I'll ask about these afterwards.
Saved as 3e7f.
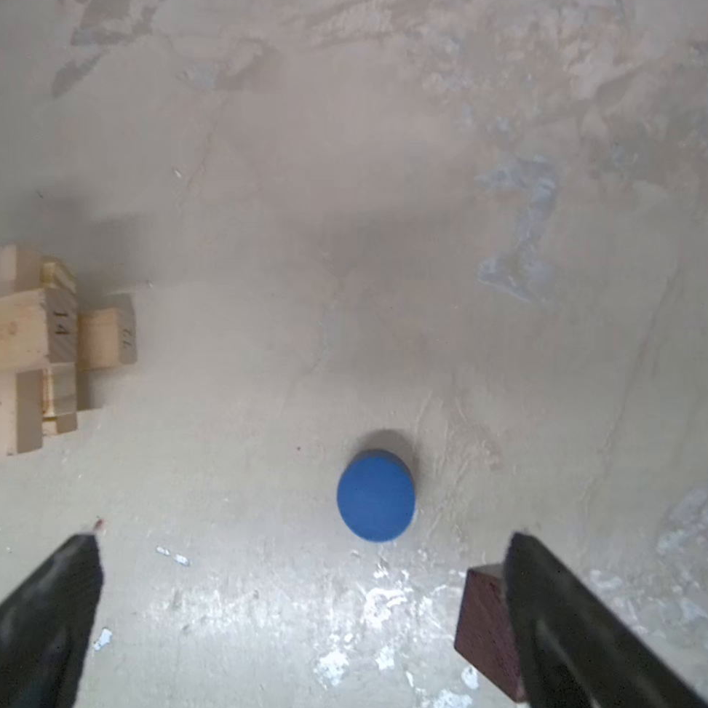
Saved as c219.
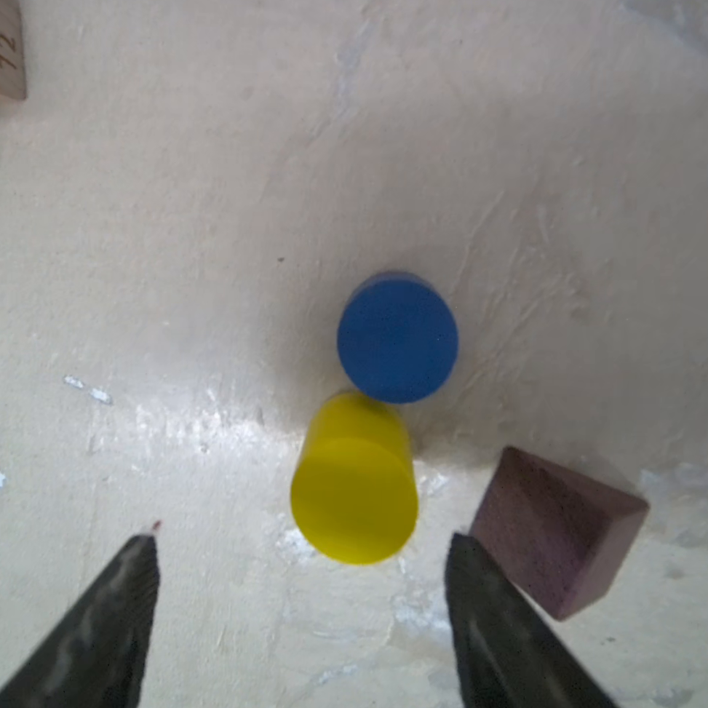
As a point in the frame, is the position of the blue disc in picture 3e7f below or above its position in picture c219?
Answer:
below
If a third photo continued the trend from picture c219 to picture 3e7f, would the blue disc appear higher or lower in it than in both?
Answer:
lower
